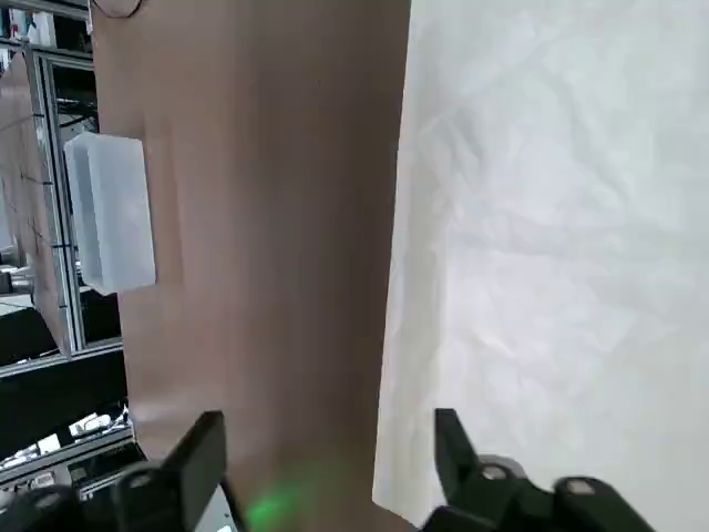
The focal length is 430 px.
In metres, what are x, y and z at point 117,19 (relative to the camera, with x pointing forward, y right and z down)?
(0.805, -0.450, -0.471)

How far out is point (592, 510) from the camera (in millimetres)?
87

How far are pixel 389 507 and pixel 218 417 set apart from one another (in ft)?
1.138

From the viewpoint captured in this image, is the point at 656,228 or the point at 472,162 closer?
the point at 656,228

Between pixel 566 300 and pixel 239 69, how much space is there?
45.0 cm

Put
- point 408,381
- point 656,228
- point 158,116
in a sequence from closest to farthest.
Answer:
point 656,228
point 408,381
point 158,116

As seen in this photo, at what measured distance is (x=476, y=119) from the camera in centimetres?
29.4

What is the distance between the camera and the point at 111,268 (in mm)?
809

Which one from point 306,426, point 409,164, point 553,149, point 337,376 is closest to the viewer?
point 553,149

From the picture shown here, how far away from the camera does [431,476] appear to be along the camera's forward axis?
0.373 metres

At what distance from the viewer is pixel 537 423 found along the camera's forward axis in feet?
0.959

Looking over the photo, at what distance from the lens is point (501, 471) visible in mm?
99

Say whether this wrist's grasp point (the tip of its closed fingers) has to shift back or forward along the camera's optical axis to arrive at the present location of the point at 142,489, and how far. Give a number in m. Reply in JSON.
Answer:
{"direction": "back", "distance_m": 0.059}

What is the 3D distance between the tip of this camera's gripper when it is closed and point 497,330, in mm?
185

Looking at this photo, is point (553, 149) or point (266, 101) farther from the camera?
point (266, 101)

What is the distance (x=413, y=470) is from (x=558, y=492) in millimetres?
320

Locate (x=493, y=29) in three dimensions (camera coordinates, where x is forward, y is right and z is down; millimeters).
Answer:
(276, 89, -155)

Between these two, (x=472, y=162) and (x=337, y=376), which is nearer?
(x=472, y=162)

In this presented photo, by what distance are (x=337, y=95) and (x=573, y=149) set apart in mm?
222

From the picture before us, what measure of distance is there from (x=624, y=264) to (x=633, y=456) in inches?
4.51

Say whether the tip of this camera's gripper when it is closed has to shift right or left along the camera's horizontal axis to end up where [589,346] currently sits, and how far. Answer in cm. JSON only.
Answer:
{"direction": "right", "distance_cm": 15.1}

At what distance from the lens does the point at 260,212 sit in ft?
1.713

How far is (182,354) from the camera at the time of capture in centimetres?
79.9

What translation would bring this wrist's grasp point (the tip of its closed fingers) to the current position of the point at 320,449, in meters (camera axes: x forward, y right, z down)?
(0.342, -0.032, 0.157)

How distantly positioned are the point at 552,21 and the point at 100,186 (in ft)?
2.546

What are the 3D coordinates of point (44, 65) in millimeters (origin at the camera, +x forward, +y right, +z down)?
(1252, -914, -594)

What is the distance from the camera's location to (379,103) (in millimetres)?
358
